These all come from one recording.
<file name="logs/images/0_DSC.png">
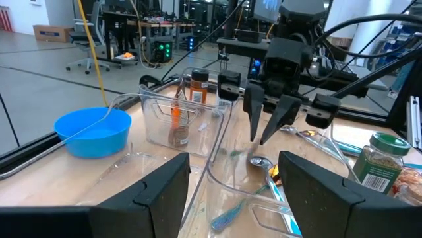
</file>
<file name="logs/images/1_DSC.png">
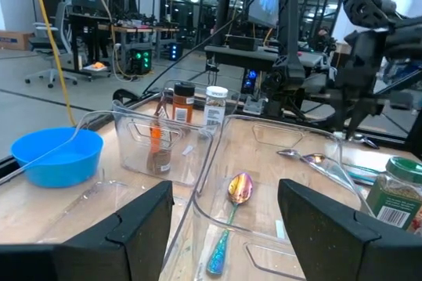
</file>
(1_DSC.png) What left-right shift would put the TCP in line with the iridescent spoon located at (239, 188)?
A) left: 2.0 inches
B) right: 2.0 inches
B)
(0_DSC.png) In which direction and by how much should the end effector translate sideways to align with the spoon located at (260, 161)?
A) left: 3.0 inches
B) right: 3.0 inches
B)
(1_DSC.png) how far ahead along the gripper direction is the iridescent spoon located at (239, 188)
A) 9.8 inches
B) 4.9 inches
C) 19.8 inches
A)
